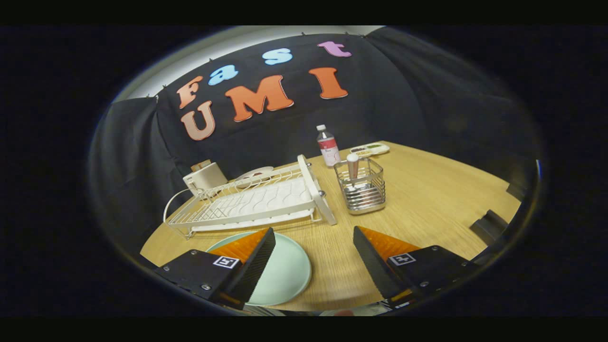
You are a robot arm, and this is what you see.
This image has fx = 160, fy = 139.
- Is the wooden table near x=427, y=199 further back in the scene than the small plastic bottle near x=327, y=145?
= No.
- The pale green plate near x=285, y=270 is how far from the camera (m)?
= 0.181
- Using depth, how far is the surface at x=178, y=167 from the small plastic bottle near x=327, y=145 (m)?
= 1.018
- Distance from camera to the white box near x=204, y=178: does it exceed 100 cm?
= No.
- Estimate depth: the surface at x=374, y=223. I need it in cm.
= 23.5
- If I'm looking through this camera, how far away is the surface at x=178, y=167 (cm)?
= 81.0
